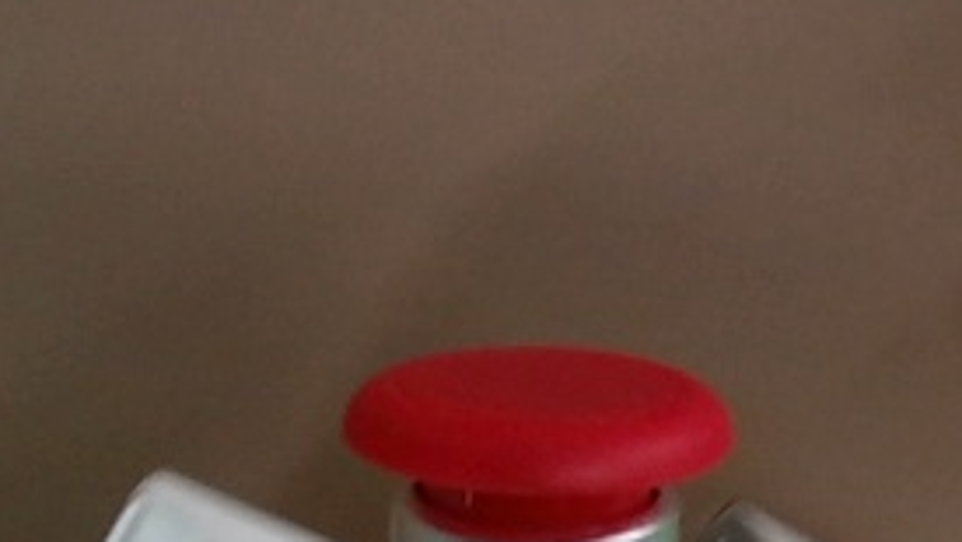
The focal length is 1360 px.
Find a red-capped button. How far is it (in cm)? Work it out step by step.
Location: (533, 442)
Edge pixels: (351, 445), (729, 445)
Size in the image = 729 − 351 = 378 px
True size ≈ 3.8 cm
Distance = focal length × true size / size in the image = 1360 × 3.8 / 378 = 13.7 cm
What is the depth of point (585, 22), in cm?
41.6
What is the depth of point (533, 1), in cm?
41.1
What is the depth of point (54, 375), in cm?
41.3
